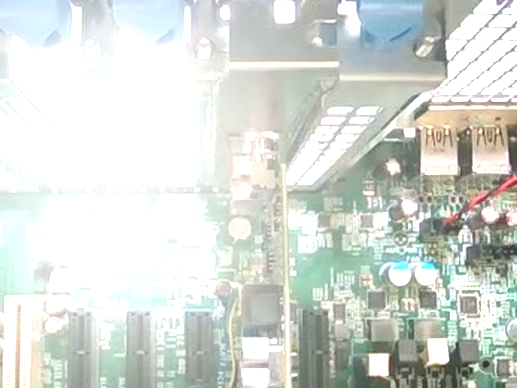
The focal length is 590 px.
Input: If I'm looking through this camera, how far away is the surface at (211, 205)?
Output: 0.217 metres or so.
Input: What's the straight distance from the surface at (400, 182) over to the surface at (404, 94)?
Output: Straight line: 0.105 metres.
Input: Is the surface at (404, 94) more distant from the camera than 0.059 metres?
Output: yes
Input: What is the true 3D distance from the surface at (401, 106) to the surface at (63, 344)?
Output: Looks like 0.142 metres.
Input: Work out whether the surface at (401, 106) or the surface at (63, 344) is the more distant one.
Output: The more distant is the surface at (63, 344).
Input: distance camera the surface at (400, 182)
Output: The surface at (400, 182) sits about 0.223 metres away.
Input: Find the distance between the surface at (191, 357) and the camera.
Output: It's 0.201 metres away.
